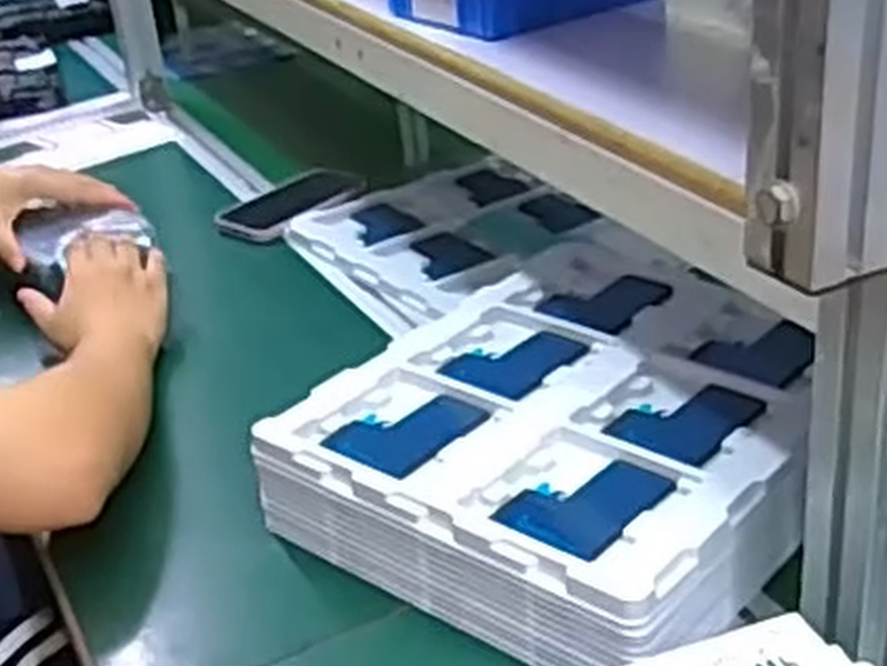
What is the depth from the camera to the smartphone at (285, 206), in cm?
121.9
